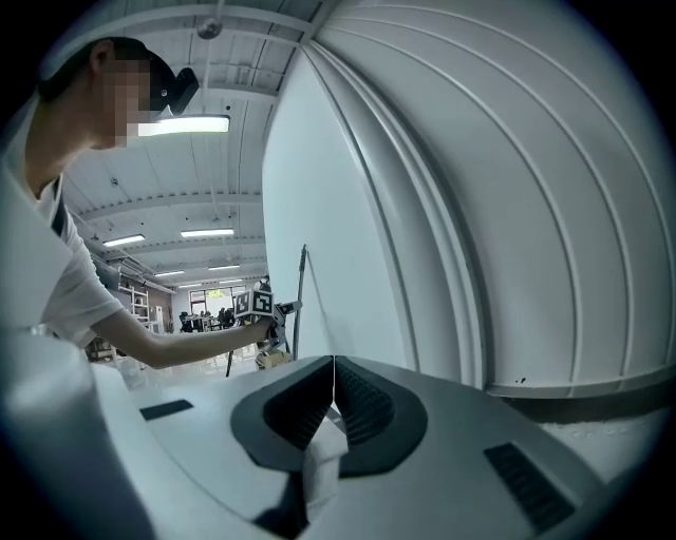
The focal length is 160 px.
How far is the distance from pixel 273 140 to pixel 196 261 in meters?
5.519

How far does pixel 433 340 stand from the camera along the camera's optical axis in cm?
23.5

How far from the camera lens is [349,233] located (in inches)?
15.97

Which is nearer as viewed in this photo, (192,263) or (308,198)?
(308,198)

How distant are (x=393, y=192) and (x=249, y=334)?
45.0cm

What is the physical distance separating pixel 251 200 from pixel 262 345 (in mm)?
3513

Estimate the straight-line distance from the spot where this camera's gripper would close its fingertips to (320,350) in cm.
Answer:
62.5

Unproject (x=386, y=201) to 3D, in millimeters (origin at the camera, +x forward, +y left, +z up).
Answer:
(282, -93, 133)

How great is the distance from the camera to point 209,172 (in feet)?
6.812

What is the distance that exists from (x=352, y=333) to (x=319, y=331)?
236mm

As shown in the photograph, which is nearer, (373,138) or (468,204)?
(468,204)

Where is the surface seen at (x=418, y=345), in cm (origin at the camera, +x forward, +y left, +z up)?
(25.9, -14.9, -13.4)

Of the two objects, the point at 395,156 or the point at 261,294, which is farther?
the point at 261,294

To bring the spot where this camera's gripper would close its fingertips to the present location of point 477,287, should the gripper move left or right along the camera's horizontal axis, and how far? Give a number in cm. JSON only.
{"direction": "right", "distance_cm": 20.7}

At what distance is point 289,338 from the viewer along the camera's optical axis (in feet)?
3.525

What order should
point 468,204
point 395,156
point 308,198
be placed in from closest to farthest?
point 468,204, point 395,156, point 308,198

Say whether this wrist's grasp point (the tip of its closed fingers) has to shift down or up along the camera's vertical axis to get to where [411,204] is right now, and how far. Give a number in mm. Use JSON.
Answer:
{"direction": "up", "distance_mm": 167}

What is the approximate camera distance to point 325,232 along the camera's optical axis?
50.8cm

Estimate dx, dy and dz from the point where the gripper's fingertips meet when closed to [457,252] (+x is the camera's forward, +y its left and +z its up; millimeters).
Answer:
(89, -179, 81)

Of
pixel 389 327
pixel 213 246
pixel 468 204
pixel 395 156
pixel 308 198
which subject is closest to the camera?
pixel 468 204

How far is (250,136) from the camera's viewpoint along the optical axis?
1.783 metres

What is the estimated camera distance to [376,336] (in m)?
0.361

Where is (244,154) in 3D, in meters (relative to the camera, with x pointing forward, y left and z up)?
(2.047, 1.514, 1.926)

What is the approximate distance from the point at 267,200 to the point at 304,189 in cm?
106.0

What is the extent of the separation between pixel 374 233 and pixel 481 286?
8.61 inches

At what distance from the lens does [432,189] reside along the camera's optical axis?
213 millimetres

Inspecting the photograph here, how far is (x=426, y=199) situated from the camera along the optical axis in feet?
0.725
